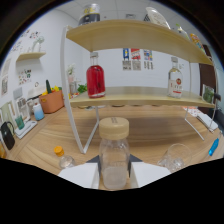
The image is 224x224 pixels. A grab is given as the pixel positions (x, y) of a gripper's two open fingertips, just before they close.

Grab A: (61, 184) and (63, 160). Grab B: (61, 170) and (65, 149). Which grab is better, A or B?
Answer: B

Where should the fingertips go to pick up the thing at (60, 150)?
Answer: [[56, 163], [72, 154]]

